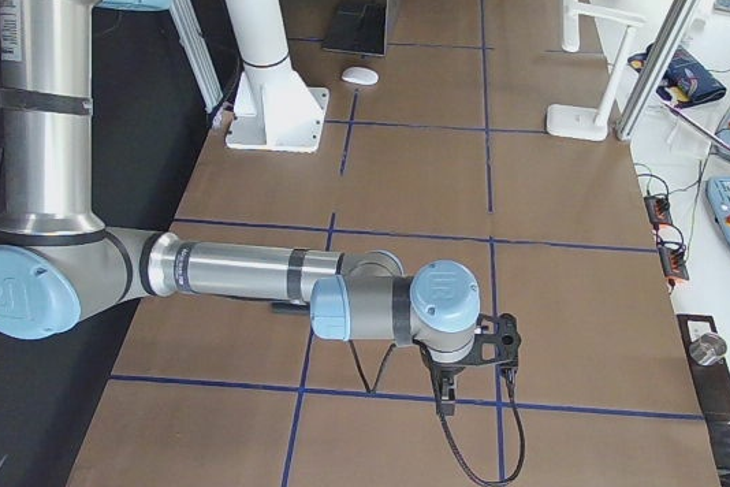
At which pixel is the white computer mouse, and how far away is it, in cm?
(358, 75), 157.7 cm
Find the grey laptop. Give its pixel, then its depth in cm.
(360, 29), 174.7 cm
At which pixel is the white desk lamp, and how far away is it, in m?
(566, 121), 1.456 m
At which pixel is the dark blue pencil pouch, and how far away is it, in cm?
(686, 80), 172.0 cm
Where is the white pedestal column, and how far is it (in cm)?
(275, 108), 137.8 cm
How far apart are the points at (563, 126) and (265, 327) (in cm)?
99.0
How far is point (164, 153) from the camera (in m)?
1.413
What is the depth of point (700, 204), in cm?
143.9
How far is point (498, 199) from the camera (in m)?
1.315
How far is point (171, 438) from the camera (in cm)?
97.2
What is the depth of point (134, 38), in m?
1.182
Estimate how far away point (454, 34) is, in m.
1.756
